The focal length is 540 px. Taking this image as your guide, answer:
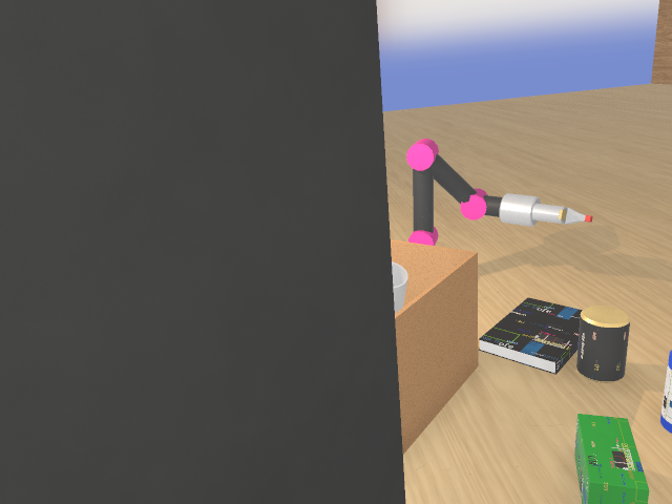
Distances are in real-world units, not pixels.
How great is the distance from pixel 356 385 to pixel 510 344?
2.447 ft

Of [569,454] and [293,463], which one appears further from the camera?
[569,454]

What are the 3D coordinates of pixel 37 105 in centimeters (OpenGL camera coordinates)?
(-10.0, 4.9, -18.2)

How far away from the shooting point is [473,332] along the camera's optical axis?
0.935 m

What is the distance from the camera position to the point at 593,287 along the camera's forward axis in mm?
1238

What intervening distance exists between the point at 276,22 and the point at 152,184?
0.089m

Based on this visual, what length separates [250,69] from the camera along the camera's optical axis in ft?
0.759

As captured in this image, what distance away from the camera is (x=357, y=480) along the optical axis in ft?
1.108

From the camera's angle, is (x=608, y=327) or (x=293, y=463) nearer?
(x=293, y=463)

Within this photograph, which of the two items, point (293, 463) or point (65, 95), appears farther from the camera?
point (293, 463)

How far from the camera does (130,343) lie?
0.724 feet

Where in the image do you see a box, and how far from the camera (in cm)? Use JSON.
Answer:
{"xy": [608, 462], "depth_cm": 64.0}

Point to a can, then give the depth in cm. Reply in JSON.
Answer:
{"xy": [603, 343], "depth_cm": 87.3}

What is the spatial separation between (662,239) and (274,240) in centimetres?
151.7

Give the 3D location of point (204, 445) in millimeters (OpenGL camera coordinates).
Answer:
(-62, -91, -255)

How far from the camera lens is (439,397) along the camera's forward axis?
33.81 inches

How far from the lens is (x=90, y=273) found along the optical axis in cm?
20.5

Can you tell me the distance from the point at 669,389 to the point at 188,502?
745 mm

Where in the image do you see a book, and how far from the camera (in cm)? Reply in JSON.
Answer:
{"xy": [536, 335], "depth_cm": 101.5}

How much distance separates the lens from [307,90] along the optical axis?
0.253m
